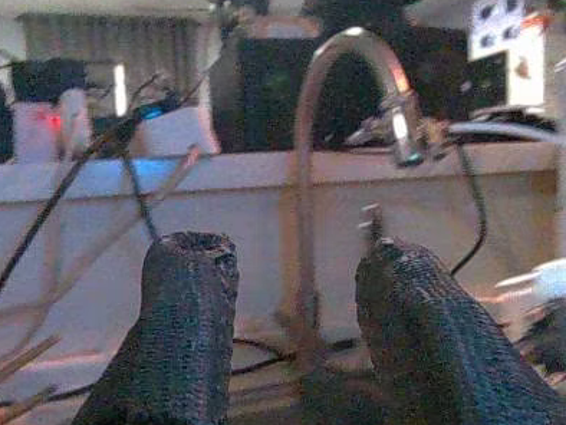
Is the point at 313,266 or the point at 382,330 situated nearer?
the point at 382,330

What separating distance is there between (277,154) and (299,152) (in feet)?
0.124

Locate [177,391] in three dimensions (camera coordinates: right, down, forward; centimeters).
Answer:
(-1.1, 1.9, 6.1)

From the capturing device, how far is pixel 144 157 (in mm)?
554

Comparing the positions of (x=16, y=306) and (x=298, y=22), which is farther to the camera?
(x=298, y=22)

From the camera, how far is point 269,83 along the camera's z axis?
68.9 centimetres

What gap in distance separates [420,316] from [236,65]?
25.34 inches

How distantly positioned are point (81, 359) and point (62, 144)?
21.6cm

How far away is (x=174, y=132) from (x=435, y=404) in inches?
19.86

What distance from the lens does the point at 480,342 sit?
0.070 metres

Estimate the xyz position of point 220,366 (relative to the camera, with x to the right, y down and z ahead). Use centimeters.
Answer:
(-0.8, 1.9, 7.0)

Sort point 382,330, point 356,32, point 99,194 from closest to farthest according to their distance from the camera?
point 382,330, point 356,32, point 99,194

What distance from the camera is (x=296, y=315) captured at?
597mm

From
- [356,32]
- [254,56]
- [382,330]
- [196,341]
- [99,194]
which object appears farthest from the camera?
[254,56]

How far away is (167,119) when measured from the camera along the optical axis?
549 millimetres

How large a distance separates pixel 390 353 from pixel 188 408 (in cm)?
3.6

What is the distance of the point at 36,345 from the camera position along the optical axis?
0.501 meters

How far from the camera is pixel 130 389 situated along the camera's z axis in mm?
62

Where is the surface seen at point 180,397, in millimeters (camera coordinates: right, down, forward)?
(-11, 20, 61)

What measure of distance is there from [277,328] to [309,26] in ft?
1.223

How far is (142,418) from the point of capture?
0.193 ft

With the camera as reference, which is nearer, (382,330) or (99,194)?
(382,330)

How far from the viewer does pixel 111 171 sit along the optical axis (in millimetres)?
546
